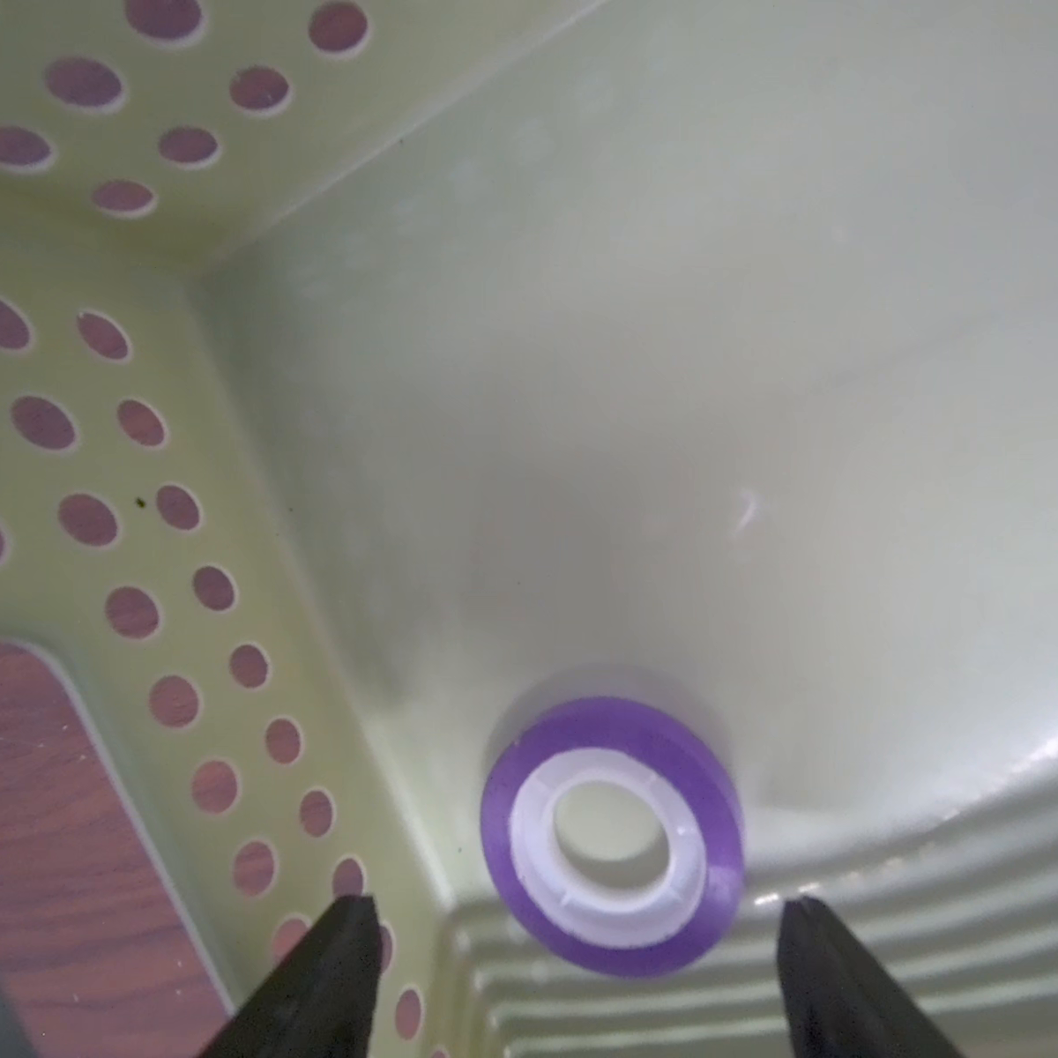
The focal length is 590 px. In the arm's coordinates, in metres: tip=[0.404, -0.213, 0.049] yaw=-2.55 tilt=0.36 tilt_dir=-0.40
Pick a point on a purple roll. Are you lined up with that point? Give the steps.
Purple roll: pixel (614, 833)
Going straight down, the gripper lands at: (609, 807)
Error right in the image ≈ 0.001 m
Error up in the image ≈ -0.006 m
Image right, in the arm's axes = (cos(yaw), sin(yaw)) = (cos(-2.55), sin(-2.55)) = (-0.830, -0.558)
Image up, in the arm's axes = (-sin(yaw), cos(yaw)) = (0.558, -0.830)
Move = error right × image right + error up × image up = 0.001 × (-0.830, -0.558) + (-0.006) × (0.558, -0.830) = (-0.004, 0.004) m
Goal = tip + move = (0.404, -0.213) + (-0.004, 0.004) = (0.400, -0.209) m
Length of the move = √((-0.004)² + 0.004²) = 0.006 m
Lined up (within 0.02 m)? 0.006 < 0.02, so yes
